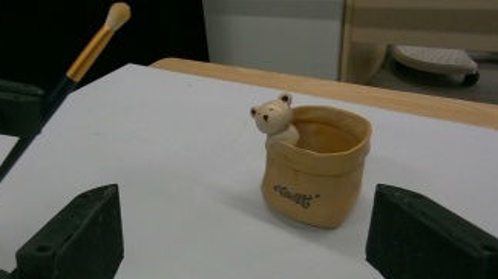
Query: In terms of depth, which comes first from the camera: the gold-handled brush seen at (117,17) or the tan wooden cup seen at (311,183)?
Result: The gold-handled brush
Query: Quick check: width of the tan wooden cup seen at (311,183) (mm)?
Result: Roughly 72 millimeters
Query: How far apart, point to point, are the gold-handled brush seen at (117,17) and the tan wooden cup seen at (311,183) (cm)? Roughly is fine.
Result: Roughly 17 centimeters
